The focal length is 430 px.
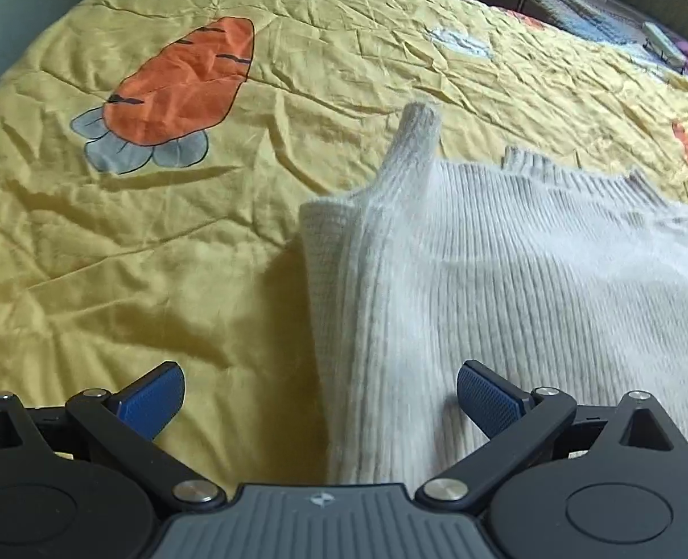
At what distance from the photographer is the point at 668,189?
0.33 meters

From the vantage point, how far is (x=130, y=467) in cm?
6.5

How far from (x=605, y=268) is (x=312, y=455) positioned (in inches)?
6.99

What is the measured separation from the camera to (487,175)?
23.0 cm

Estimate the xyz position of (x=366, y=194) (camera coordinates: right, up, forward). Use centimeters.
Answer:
(0.9, 3.5, 17.4)

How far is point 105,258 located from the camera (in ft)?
0.58

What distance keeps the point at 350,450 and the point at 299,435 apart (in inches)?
1.75

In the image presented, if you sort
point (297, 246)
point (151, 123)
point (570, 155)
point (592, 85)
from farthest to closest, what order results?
point (592, 85), point (570, 155), point (151, 123), point (297, 246)

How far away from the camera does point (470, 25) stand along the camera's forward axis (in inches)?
16.75

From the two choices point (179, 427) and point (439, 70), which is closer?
point (179, 427)

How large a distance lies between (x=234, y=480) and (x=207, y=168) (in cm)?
16.0

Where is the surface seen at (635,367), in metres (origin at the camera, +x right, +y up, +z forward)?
(0.140, -0.043, 0.166)

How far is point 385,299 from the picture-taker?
0.447ft

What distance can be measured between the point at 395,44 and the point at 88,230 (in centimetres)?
30.8

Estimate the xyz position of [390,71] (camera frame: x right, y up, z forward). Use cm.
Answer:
(4.0, 17.0, 31.9)

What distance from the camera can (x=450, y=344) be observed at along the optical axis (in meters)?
0.17

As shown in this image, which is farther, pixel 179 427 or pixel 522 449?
pixel 179 427

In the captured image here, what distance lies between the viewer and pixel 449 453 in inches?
5.43

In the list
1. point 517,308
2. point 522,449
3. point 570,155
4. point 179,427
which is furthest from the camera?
point 570,155

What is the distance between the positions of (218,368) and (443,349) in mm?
90

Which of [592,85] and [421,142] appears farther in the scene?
[592,85]

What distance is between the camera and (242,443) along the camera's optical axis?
14.9cm

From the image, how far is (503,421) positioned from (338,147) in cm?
19.4
